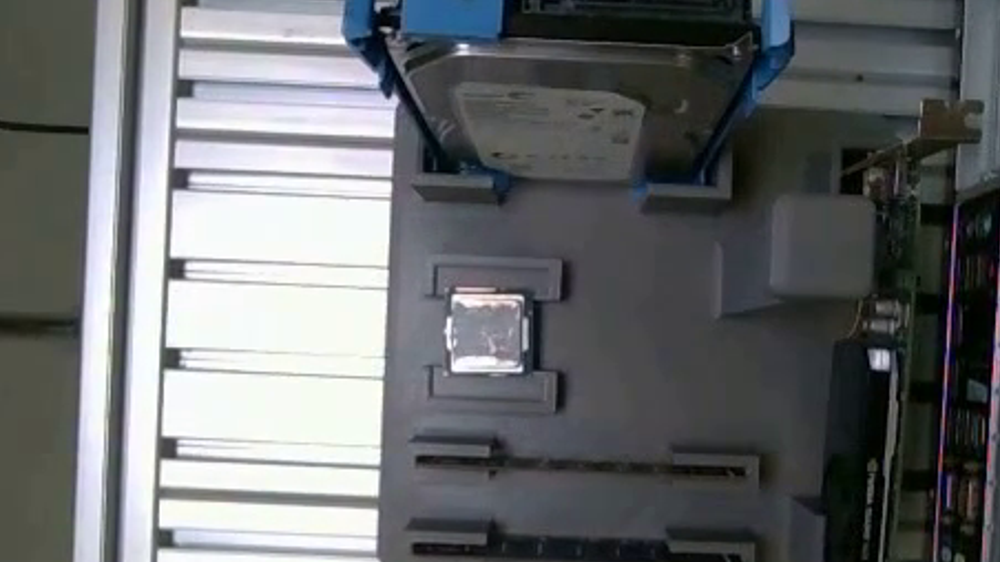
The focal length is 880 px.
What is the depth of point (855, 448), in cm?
31.4
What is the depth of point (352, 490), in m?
0.381
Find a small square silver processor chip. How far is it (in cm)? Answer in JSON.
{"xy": [487, 324], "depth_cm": 36.3}
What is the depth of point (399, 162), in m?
0.375
